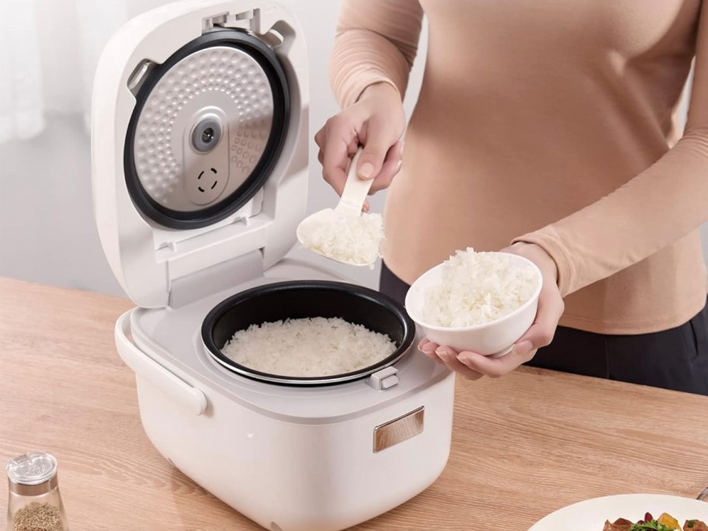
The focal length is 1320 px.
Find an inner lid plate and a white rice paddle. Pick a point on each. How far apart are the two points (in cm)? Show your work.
Inner lid plate: pixel (206, 129), depth ≈ 130.6 cm
White rice paddle: pixel (340, 211), depth ≈ 132.4 cm
Offset in the image plane ≈ 15.5 cm
Depth offset = 132.4 − 130.6 = 1.8 cm
Distance = √(offset in the image plane² + depth offset²) = √(15.5² + 1.8²) = 15.6 cm
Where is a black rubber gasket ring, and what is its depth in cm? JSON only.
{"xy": [260, 166], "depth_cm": 139.2}
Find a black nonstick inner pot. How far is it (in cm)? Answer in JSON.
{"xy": [307, 307], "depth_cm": 139.1}
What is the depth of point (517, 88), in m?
1.47
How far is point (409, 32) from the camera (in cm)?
161.7
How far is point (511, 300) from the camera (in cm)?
117.0
